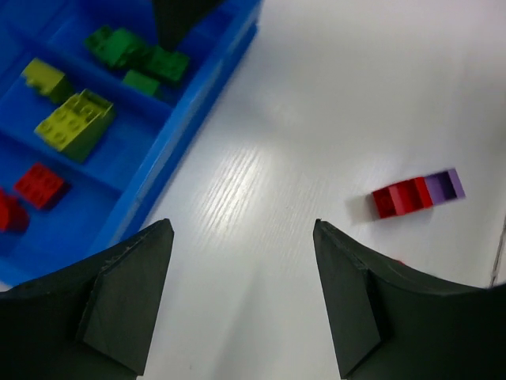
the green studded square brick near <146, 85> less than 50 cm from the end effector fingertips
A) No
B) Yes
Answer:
B
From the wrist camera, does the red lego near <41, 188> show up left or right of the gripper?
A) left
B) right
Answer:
A
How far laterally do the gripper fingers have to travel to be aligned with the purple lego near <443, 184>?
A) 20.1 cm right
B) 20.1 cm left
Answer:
A
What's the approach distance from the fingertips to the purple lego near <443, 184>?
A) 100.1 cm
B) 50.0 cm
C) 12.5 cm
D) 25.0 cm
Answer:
C
